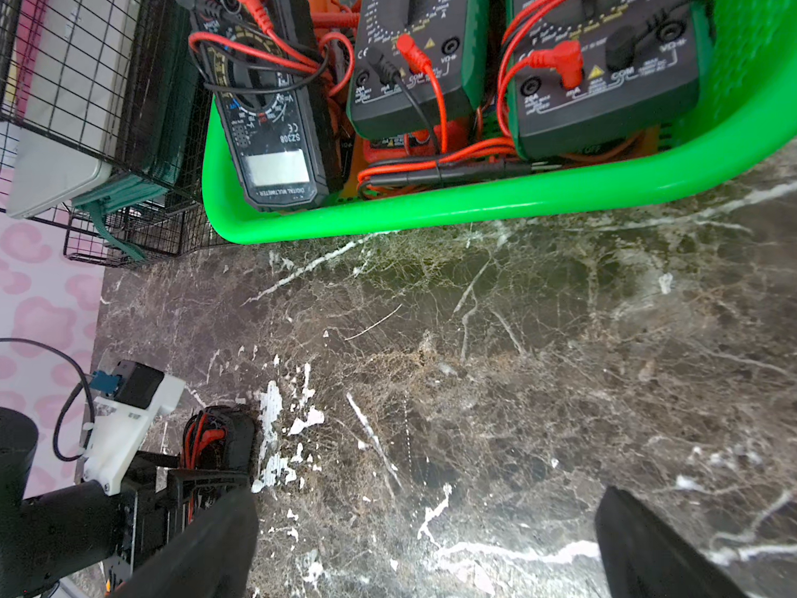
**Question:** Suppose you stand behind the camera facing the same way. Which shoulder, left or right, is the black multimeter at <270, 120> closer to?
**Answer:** left

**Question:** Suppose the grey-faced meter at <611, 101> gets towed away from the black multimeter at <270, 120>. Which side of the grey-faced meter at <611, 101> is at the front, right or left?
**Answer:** right

